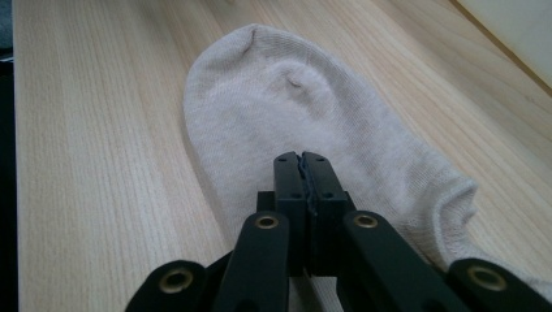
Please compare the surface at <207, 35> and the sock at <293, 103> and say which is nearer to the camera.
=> the sock at <293, 103>
